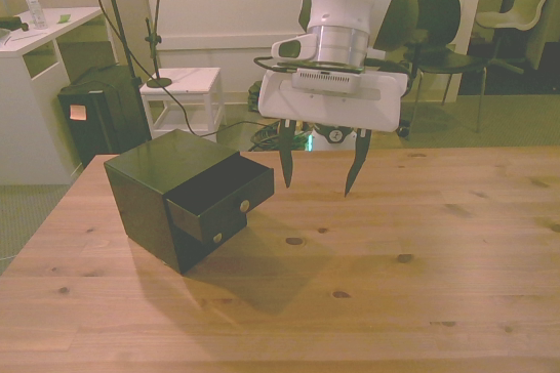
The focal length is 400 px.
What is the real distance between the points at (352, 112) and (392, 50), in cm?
15.7
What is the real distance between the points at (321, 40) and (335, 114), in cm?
10.0
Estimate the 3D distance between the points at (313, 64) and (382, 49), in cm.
15.7
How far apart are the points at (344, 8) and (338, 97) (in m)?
0.113
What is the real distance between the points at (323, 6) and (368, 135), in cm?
18.2
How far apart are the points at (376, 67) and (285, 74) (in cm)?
12.6
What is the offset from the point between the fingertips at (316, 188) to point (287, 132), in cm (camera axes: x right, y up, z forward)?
-4.3, 8.1, -1.2
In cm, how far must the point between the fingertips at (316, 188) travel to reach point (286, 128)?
9.9
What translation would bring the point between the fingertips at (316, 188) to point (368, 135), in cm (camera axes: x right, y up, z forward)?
6.9, 7.3, -4.0
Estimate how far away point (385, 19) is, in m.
0.595
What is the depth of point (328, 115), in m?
0.561
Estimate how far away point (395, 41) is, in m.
0.612
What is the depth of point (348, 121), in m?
0.555
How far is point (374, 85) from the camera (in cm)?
54.0
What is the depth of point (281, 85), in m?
0.575
